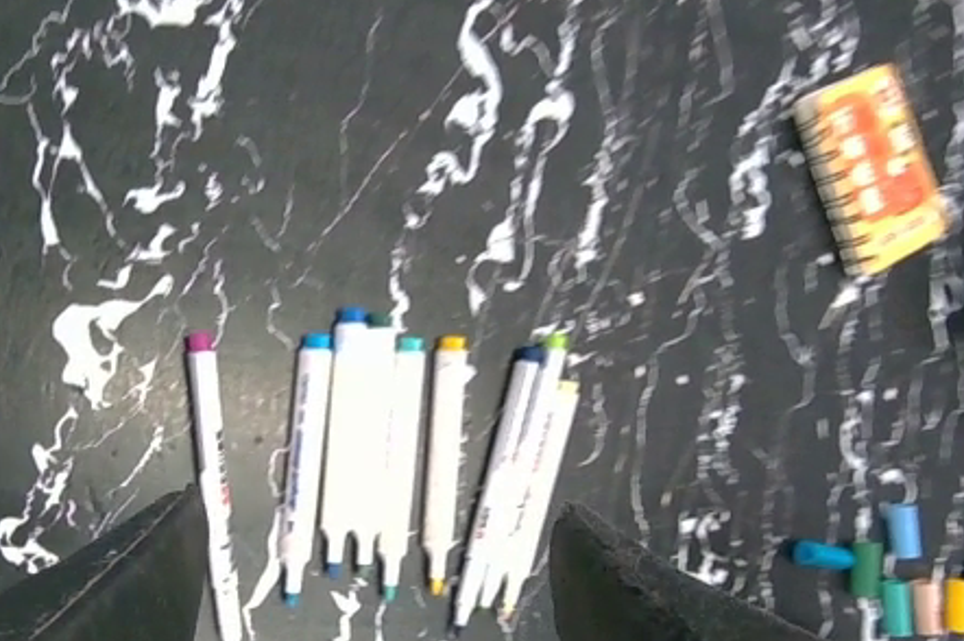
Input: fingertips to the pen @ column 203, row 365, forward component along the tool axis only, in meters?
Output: Around 0.144 m.
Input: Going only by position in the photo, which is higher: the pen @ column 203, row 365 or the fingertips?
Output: The pen @ column 203, row 365.
